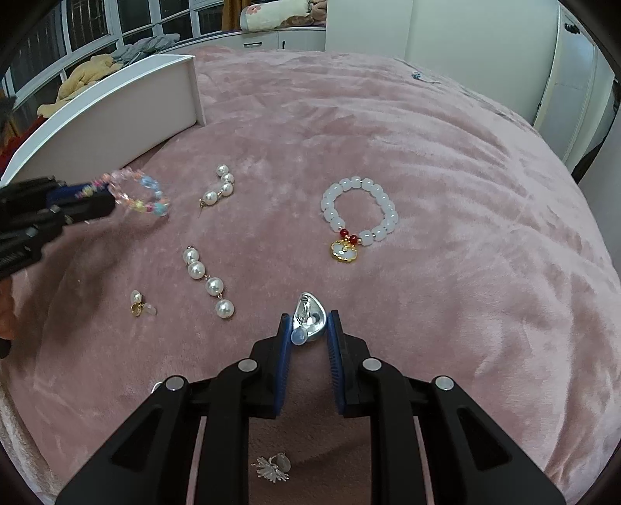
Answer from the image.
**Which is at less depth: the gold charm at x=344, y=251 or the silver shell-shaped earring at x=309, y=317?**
The silver shell-shaped earring.

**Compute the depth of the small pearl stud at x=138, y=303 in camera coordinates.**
136 mm.

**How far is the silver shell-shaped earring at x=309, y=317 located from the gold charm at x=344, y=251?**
54 mm.

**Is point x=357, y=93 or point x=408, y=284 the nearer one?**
Point x=408, y=284.

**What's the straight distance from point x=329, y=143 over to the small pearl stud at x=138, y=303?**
223 mm.

